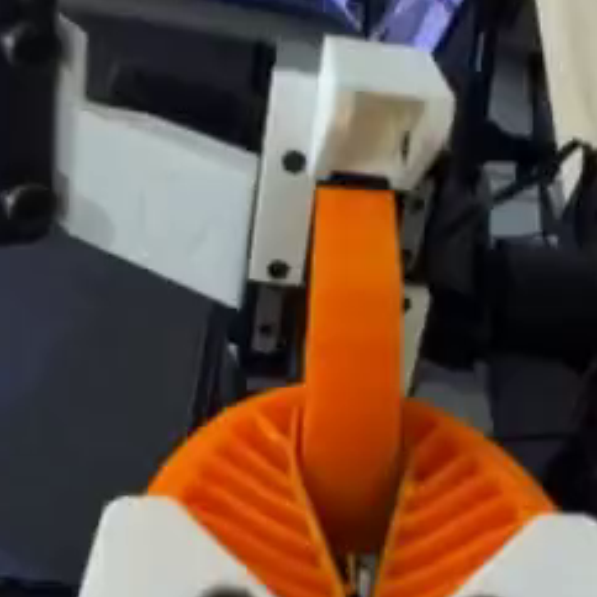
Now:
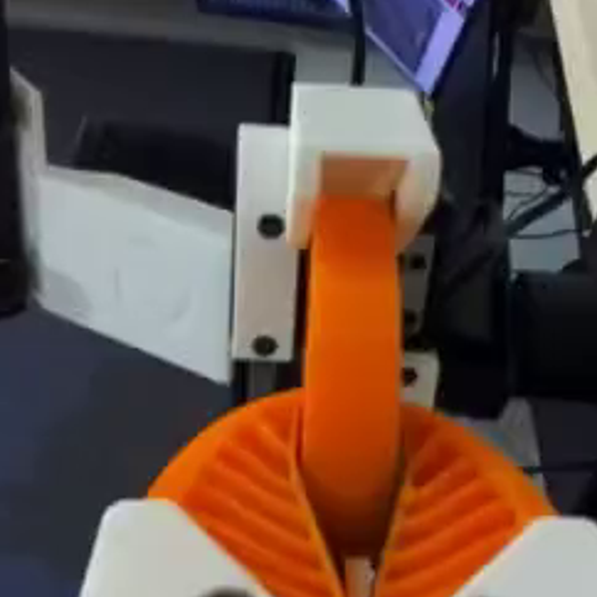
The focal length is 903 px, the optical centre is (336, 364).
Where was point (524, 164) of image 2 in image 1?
[500, 158]
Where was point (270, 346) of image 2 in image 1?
[282, 269]
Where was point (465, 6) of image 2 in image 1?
[452, 2]
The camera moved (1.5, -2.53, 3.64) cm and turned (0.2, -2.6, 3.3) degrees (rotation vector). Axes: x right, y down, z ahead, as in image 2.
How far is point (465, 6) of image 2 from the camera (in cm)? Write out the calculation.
Same point in image 1: (452, 2)
Lens distortion: small
With the camera's turn undone = (452, 2) rotated by (-0.2, 2.6, -3.3) degrees = (473, -4)
Parallax in y = -4 - 6 = -10 px
Pixels from centre = -4 - 364 = -368 px
Depth = (focal length · move down - pixels from centre · move ahead) / parallax = (903 · (-2.53) - (-368) · 3.64) / (-10) = (-2284.59 - (-1339.52)) / (-10) = -945.07 / (-10) = 94.5 cm
